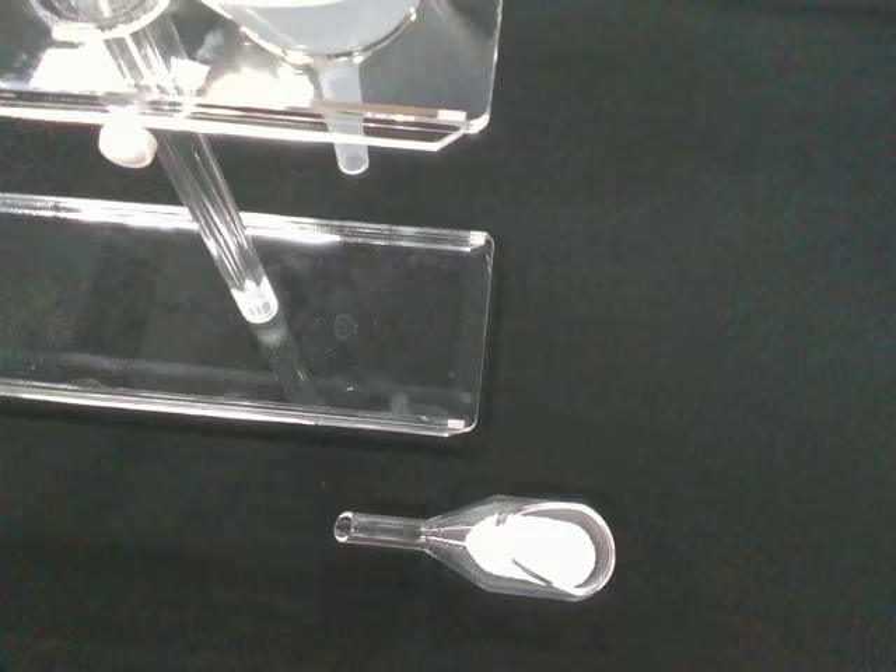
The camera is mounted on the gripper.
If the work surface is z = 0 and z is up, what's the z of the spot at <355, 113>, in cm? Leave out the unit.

18.1

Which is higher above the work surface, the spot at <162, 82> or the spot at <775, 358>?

spot at <162, 82>

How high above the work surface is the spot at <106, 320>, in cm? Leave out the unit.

0.0

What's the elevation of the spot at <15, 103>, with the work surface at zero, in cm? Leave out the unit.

18.3

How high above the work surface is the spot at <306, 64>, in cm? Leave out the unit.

18.4

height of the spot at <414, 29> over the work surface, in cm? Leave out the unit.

18.5

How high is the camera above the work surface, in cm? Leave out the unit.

34.1

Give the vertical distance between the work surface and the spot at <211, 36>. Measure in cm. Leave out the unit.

18.3

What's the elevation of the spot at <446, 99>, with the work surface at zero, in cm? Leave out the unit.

18.4

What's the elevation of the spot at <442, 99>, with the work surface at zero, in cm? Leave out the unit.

18.4

